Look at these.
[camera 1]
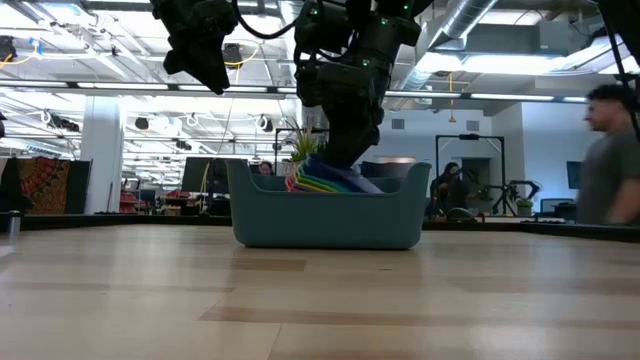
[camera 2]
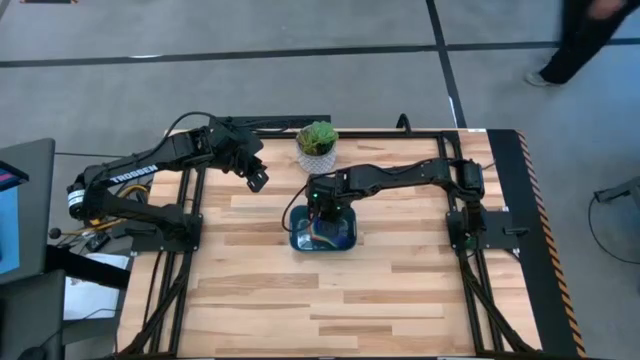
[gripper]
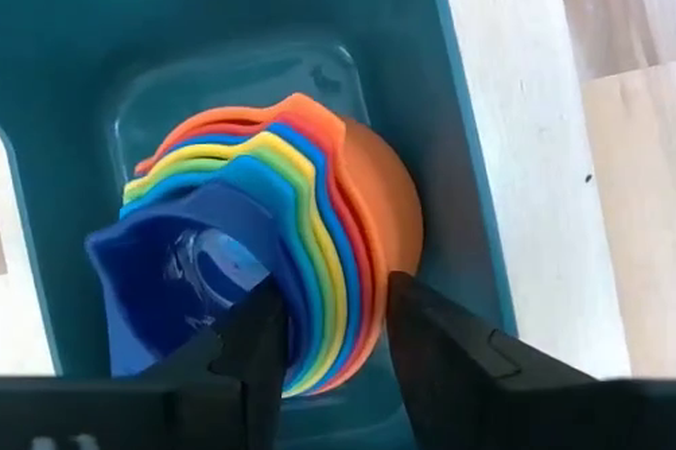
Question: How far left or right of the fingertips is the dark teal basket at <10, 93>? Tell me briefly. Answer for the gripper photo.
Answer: Best guess: 104 mm to the left.

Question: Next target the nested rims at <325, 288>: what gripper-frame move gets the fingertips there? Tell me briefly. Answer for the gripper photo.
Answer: The fingertips need to go 5 mm to the left, 8 mm up and 12 mm back.

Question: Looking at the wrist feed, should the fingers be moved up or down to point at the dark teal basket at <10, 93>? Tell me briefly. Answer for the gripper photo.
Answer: Up, in its own frame.

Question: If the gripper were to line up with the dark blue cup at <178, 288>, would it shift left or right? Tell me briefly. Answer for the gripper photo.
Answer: Left, that's it.

